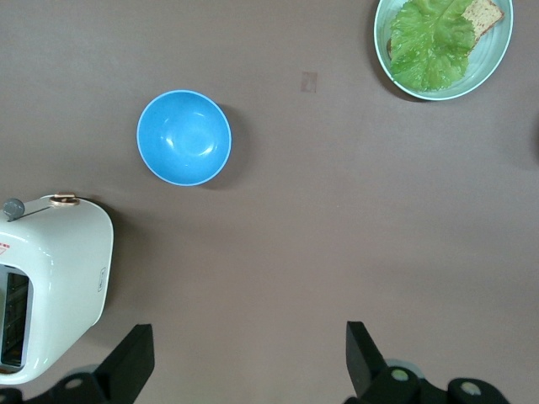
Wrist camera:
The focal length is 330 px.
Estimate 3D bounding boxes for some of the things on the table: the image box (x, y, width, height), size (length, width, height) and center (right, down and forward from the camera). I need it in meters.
- blue bowl: [137, 90, 95, 96]; [0.133, 0.131, 0.045]; [-0.124, -0.096, 0.498] m

